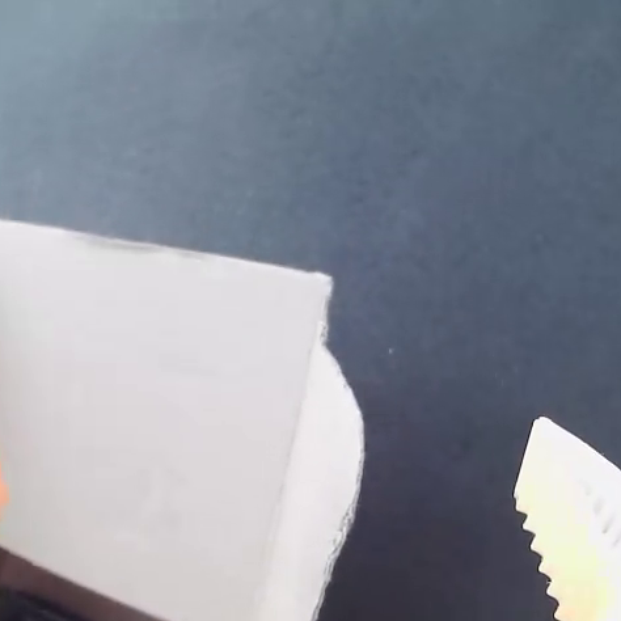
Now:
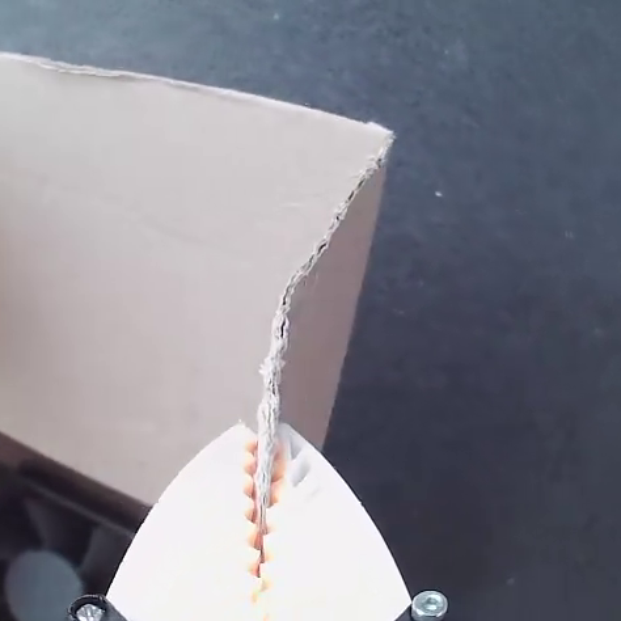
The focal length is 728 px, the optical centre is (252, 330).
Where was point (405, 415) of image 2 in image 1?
[369, 542]
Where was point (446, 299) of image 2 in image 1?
[404, 437]
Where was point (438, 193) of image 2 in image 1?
[395, 345]
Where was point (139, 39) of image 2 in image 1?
[130, 213]
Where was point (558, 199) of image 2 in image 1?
[507, 338]
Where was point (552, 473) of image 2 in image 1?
[509, 583]
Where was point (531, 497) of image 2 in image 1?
[490, 605]
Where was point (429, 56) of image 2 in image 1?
[387, 219]
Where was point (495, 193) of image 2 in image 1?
[448, 338]
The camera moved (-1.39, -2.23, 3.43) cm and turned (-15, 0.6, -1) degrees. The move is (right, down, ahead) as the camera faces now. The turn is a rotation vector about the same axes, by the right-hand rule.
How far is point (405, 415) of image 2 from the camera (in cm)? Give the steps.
Same point in image 1: (369, 542)
Lens distortion: too large to triangulate
Depth by eye ≈ 28.6 cm
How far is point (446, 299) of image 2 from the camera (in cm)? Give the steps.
Same point in image 1: (404, 437)
Lens distortion: too large to triangulate
Depth by eye ≈ 28.9 cm
